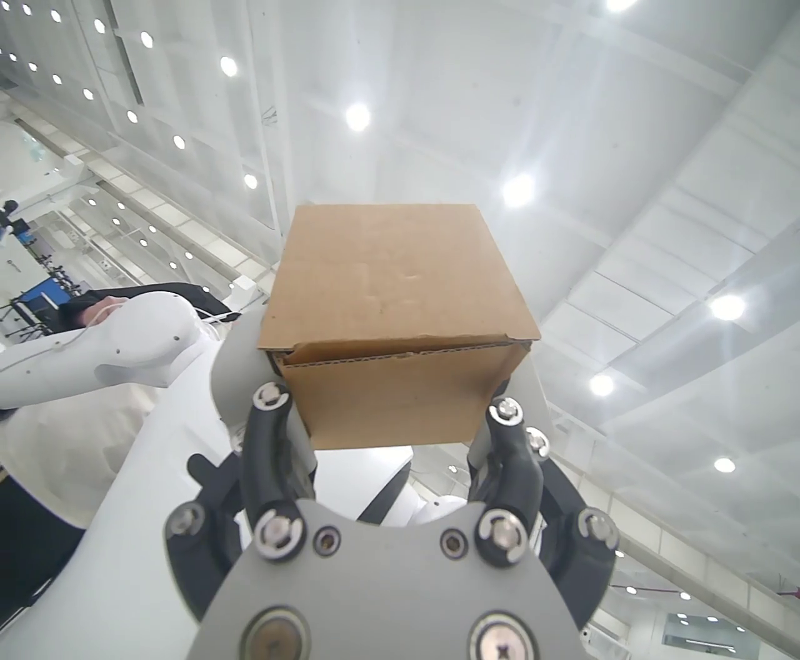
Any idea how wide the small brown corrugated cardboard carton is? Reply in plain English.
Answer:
The small brown corrugated cardboard carton is roughly 79mm across.
